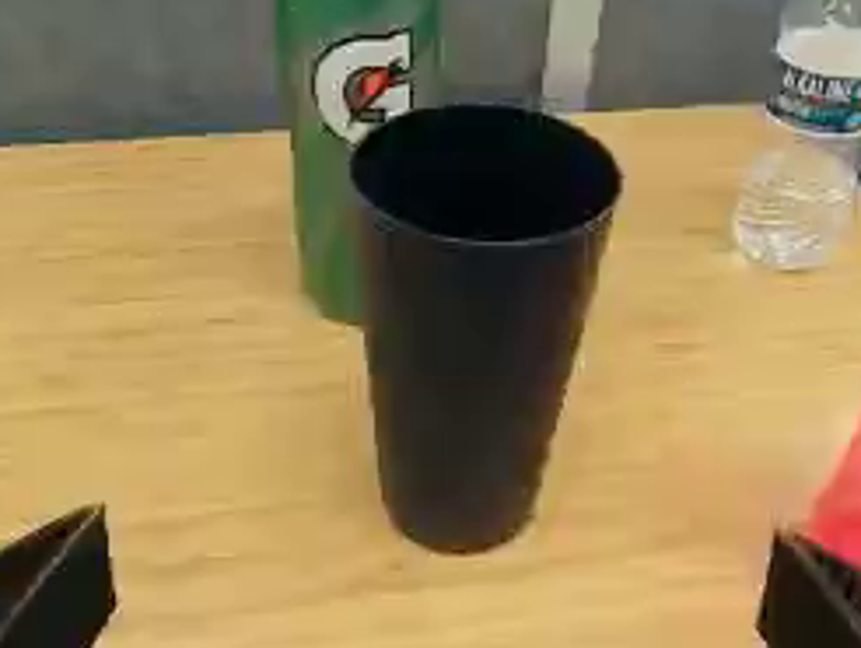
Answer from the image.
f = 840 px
The black cup stays where it is. Does the green bottle need to move up or down in the image to get there? down
Is the width of the black cup under 12 cm? Answer yes or no. yes
